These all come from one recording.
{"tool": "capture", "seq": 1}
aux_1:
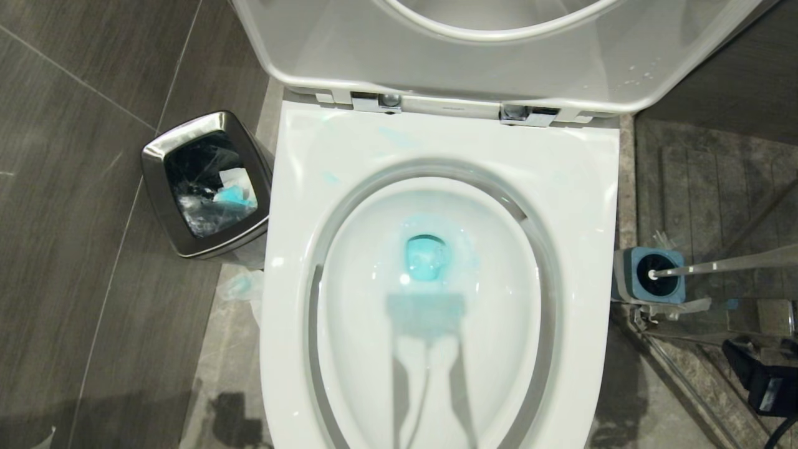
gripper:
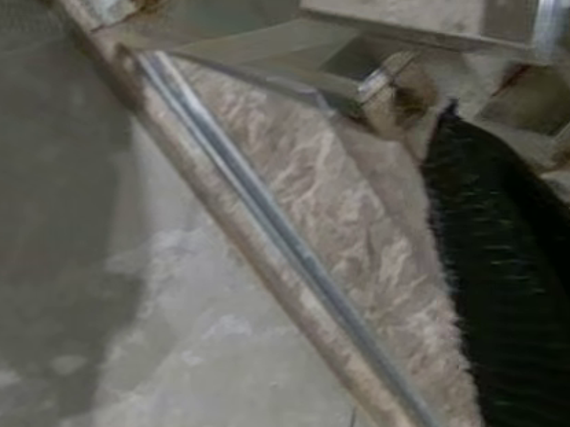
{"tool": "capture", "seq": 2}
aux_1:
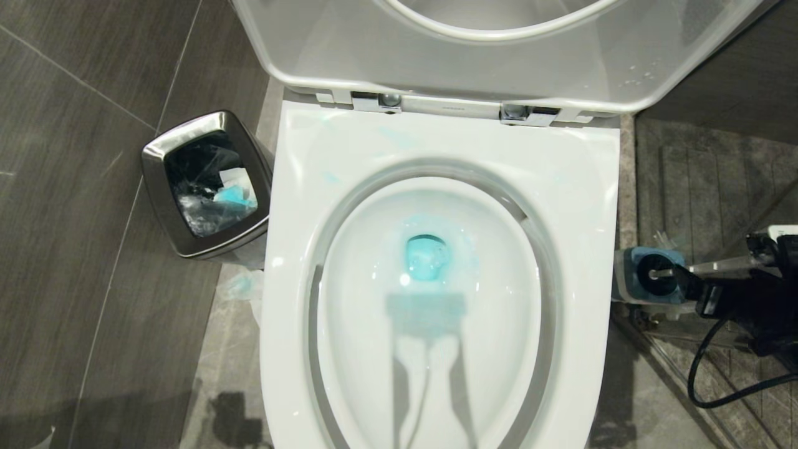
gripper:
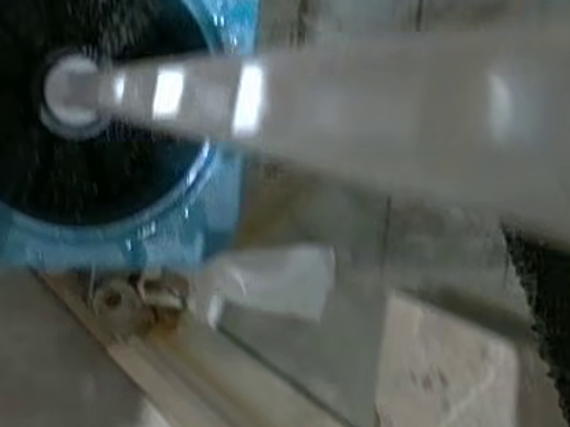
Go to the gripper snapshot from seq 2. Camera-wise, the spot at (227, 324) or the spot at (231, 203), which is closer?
the spot at (231, 203)
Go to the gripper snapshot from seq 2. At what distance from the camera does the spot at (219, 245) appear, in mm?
around 281 mm
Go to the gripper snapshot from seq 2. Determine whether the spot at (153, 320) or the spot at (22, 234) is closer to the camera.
the spot at (22, 234)
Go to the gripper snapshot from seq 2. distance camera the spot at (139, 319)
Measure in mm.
around 391 mm
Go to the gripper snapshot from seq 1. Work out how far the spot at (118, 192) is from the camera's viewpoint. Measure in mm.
around 516 mm
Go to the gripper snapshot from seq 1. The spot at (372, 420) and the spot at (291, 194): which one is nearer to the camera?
the spot at (291, 194)
